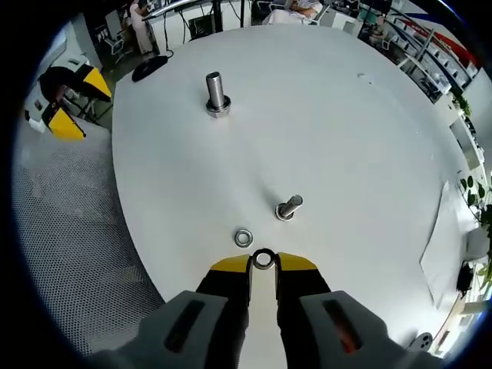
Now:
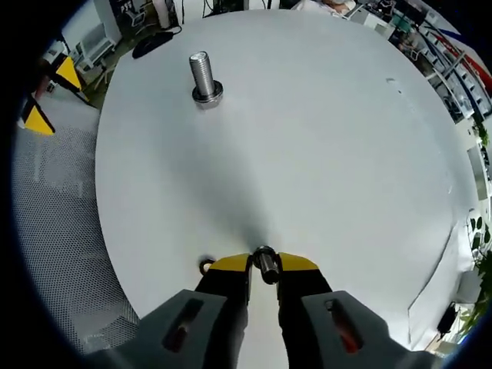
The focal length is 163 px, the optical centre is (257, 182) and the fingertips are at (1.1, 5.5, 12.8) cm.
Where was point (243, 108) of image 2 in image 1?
[248, 115]
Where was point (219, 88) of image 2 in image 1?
[227, 100]
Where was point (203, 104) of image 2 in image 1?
[216, 113]
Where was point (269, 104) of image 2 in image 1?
[267, 110]
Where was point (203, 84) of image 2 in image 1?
[215, 97]
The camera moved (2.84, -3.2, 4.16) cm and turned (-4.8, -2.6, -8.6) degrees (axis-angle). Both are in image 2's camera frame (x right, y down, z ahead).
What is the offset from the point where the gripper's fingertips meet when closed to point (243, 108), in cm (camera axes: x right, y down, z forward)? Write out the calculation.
In image 1: (248, 115)
Lens distortion: too large to triangulate
Depth by eye ≈ 17.1 cm
Right of the camera ≈ -1.7 cm
Down from the camera ≈ -8.5 cm
Offset = (right, down, depth) − fingertips = (-1.7, -8.5, 17.1) − (1.1, 5.5, 12.8) = (-2.8, -14.0, 4.3) cm
Between the fingers? no
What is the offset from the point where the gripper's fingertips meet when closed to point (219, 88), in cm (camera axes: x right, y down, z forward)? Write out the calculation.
In image 1: (227, 100)
Lens distortion: too large to triangulate
Depth by eye ≈ 15.7 cm
Right of the camera ≈ -4.3 cm
Down from the camera ≈ -10.7 cm
Offset = (right, down, depth) − fingertips = (-4.3, -10.7, 15.7) − (1.1, 5.5, 12.8) = (-5.4, -16.2, 2.9) cm
Between the fingers? no
